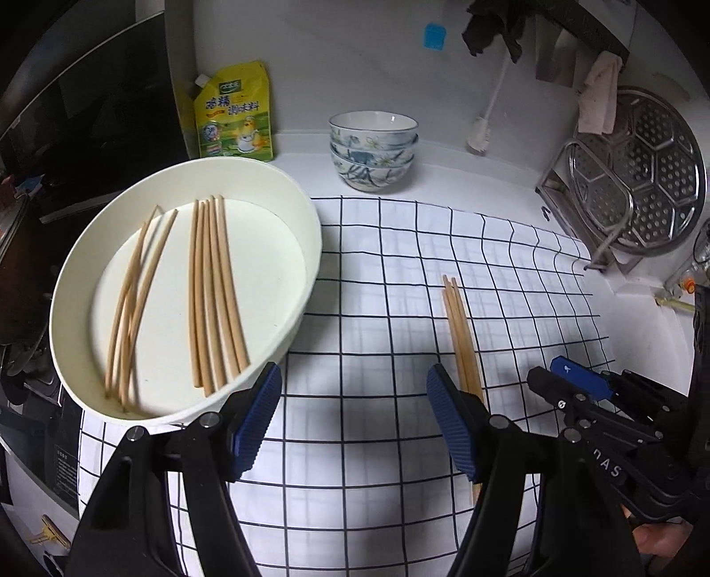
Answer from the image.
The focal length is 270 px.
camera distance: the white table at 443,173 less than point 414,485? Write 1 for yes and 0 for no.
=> 0
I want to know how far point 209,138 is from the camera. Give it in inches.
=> 13.4 inches.
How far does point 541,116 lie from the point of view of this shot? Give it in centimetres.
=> 33.2 centimetres.
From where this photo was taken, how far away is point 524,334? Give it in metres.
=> 0.273 metres.
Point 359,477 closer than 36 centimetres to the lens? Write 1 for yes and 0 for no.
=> 1
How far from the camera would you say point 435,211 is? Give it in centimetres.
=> 32.6 centimetres.
